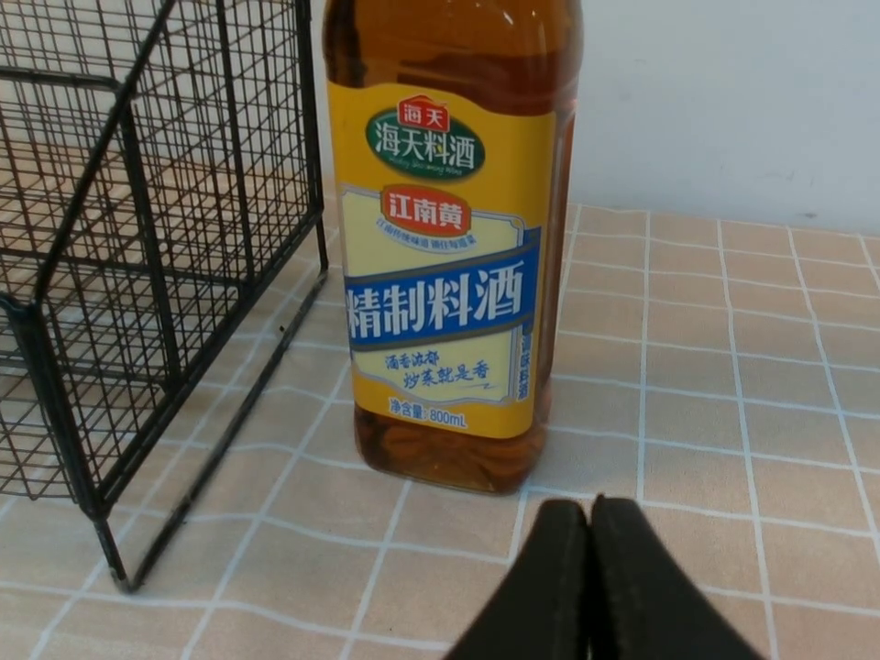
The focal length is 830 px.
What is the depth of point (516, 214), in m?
0.28
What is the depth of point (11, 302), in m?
0.23
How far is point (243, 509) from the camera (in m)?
0.33
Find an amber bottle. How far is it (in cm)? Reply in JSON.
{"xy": [447, 274], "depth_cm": 30.1}
